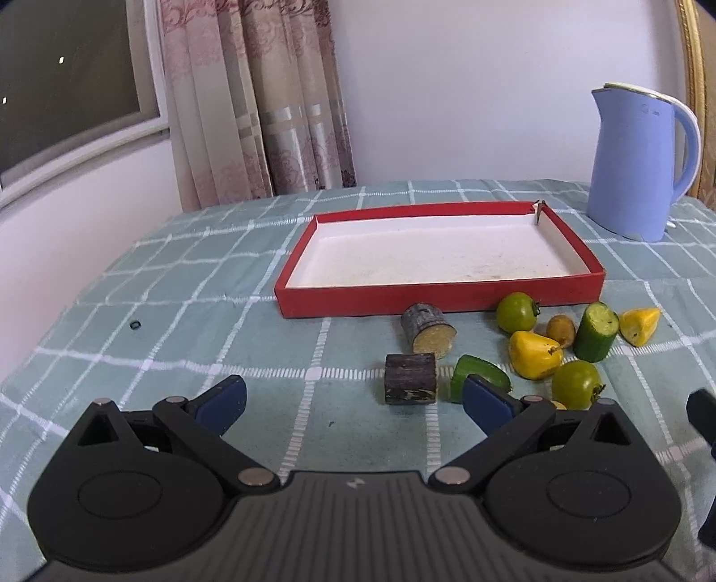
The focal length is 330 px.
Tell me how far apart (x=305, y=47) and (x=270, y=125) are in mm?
349

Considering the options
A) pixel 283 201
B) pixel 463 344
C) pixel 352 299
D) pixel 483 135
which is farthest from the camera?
pixel 483 135

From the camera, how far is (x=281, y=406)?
0.232 meters

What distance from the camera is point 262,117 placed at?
0.837m

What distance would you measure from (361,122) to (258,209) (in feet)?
2.735

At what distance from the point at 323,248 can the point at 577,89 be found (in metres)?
1.171

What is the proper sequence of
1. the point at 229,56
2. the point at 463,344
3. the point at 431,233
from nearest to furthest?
the point at 463,344, the point at 431,233, the point at 229,56

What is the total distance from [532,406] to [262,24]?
1.022m

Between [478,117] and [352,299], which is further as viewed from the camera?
[478,117]

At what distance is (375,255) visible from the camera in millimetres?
394

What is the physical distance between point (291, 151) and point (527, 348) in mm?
878

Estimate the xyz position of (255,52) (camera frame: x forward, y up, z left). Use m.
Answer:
(0.717, 0.683, 0.277)

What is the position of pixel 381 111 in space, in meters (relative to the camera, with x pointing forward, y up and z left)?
(1.161, 0.726, -0.102)

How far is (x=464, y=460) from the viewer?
2.55 inches

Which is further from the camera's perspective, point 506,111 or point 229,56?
point 506,111

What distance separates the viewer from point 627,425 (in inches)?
2.61

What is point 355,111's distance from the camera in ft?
3.921

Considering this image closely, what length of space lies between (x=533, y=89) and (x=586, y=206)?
775mm

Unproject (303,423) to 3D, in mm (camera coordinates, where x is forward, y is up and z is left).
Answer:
(217, -86, 35)

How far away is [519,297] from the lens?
0.247 m

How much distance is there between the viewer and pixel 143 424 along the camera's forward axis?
3.12 inches

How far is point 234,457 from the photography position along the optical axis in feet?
0.214
